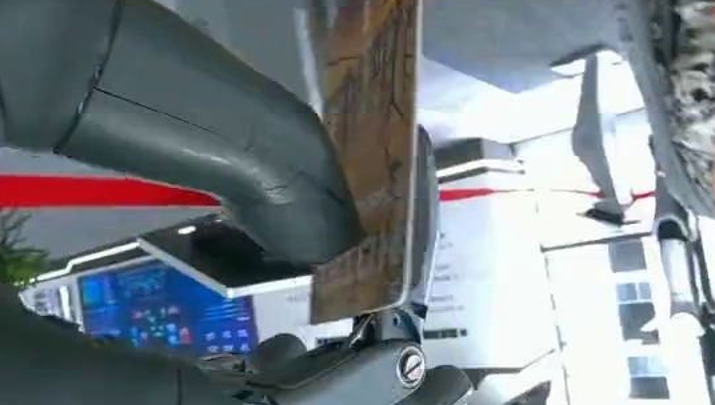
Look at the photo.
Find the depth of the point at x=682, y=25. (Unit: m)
About 0.716 metres from the camera.
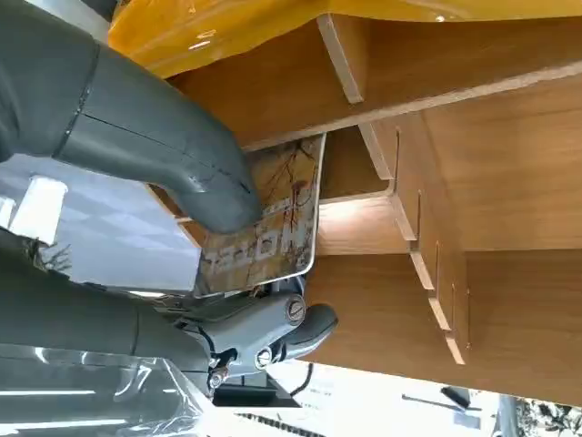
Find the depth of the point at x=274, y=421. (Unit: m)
About 5.197 metres from the camera.
